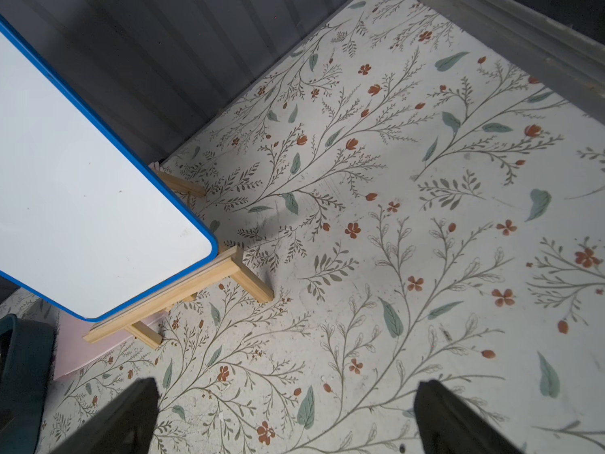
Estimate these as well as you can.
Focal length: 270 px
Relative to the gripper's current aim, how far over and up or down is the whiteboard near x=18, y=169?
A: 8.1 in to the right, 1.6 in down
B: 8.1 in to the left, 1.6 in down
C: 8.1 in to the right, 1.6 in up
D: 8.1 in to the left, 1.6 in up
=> D
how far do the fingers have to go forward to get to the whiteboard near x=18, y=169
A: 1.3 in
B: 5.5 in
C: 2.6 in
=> B
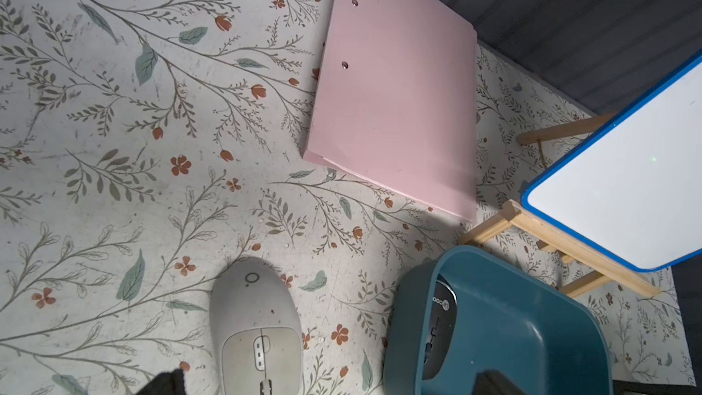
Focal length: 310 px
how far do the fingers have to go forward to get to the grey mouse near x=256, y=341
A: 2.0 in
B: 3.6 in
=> B
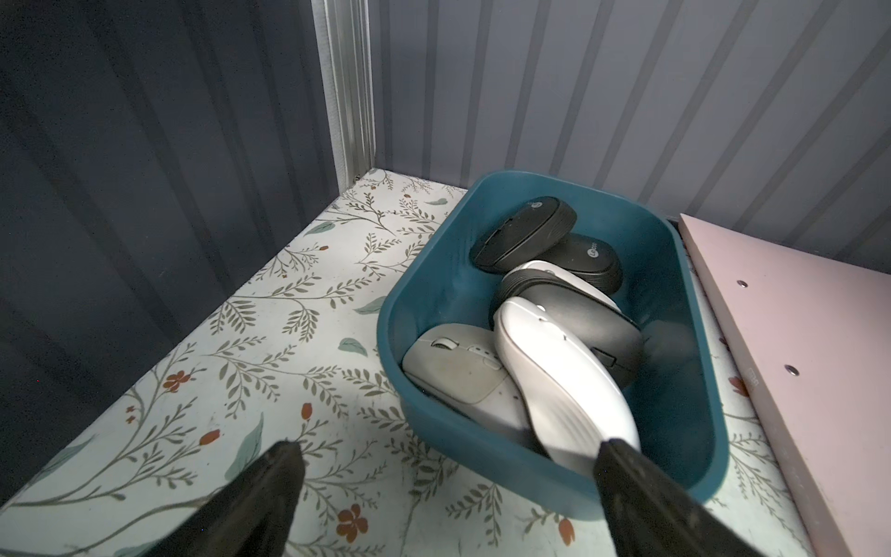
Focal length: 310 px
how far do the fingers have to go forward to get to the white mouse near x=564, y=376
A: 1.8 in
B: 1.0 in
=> A
